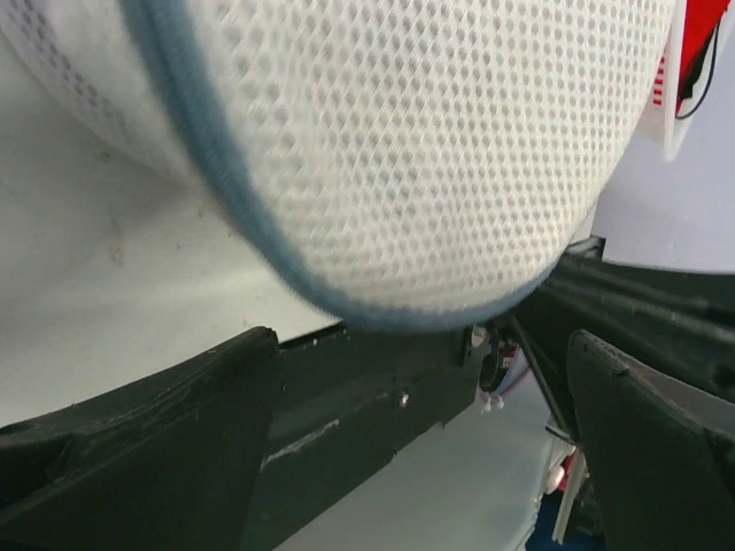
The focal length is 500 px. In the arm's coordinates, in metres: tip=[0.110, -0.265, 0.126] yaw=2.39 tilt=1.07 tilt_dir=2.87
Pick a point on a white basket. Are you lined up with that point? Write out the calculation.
White basket: pixel (658, 125)
Spot straight below the gripper: (187, 252)
Error right in the picture ≈ 0.398 m
Error up in the picture ≈ 0.005 m
Picture right, in the arm's axes = (cos(yaw), sin(yaw)) = (cos(2.39), sin(2.39)) = (-0.731, 0.683)
Picture up, in the arm's axes = (-sin(yaw), cos(yaw)) = (-0.683, -0.731)
Move = error right × picture right + error up × picture up = 0.398 × (-0.731, 0.683) + 0.005 × (-0.683, -0.731) = (-0.294, 0.268) m
Target = tip + move = (0.110, -0.265) + (-0.294, 0.268) = (-0.184, 0.003) m
Distance to move = √((-0.294)² + 0.268²) = 0.398 m
Lined up (within 0.02 m)? 0.398 ≥ 0.02, so no
